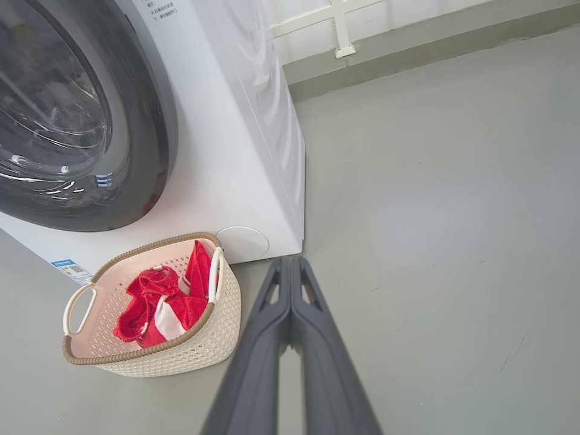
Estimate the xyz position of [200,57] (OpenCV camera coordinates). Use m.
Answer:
(-0.098, -0.177, 0.318)

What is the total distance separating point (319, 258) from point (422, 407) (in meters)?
0.27

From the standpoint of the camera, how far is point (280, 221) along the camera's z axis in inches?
19.51

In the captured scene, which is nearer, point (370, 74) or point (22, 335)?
point (22, 335)

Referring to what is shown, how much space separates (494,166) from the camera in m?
0.57

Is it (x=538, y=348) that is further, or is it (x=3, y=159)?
(x=3, y=159)

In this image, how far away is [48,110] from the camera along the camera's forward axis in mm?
390

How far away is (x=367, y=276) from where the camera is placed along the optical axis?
0.49 meters

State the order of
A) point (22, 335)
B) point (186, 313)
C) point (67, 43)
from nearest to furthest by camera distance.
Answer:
1. point (67, 43)
2. point (186, 313)
3. point (22, 335)

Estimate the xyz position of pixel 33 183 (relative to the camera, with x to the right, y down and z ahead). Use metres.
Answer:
(-0.413, -0.054, 0.450)

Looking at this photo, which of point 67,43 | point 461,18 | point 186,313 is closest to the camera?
point 67,43

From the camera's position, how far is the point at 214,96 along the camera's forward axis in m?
0.35

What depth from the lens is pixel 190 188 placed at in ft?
1.49

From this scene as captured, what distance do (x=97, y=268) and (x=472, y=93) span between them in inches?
39.54

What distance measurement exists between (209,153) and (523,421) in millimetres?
479

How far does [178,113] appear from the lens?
36.6 cm

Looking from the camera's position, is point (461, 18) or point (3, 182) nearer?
point (3, 182)

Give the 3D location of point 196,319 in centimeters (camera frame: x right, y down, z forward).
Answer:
(-15.0, 16.5, 47.1)

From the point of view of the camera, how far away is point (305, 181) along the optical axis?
28.29 inches

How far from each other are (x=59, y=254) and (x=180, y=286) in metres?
0.31

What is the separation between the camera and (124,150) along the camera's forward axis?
38.7 cm

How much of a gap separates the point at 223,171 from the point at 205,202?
0.245ft

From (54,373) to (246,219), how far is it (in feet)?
1.72
